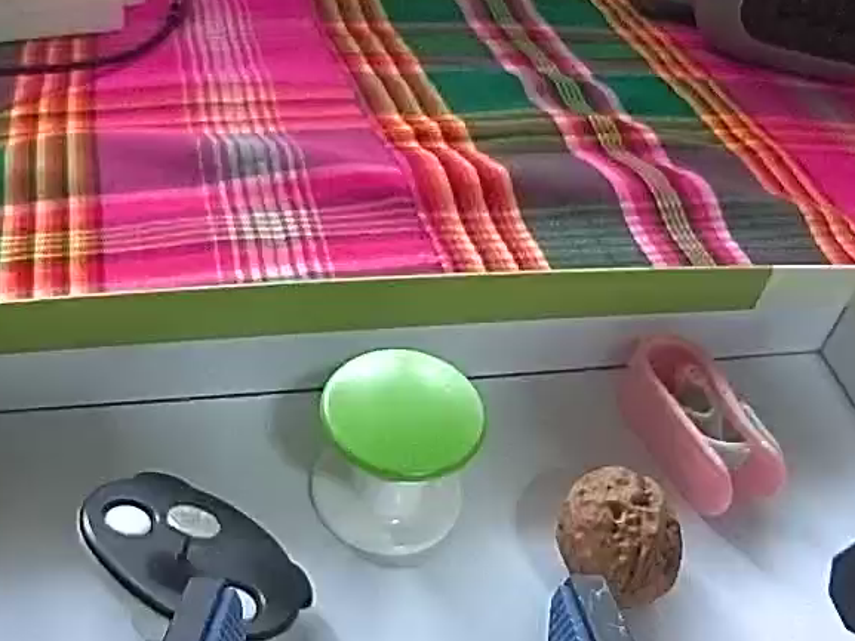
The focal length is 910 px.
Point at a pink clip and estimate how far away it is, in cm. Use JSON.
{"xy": [703, 435], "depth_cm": 20.7}
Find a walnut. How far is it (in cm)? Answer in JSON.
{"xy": [620, 529], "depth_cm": 17.9}
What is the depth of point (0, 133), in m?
0.28
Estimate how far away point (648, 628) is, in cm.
18.9
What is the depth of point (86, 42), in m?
0.34
